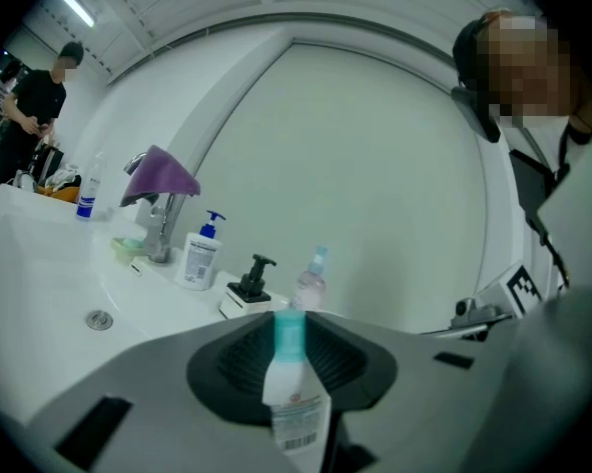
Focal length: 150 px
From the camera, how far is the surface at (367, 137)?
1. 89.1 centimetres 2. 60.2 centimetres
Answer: 2
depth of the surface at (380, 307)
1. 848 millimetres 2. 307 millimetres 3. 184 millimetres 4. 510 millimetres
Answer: 4
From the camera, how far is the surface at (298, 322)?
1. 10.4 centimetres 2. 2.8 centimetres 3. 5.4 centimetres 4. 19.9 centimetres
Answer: 1
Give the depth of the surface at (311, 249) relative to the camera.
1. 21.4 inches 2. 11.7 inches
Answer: 1
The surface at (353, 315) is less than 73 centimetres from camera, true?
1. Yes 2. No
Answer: 1
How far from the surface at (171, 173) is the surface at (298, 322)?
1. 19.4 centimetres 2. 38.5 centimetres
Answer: 2
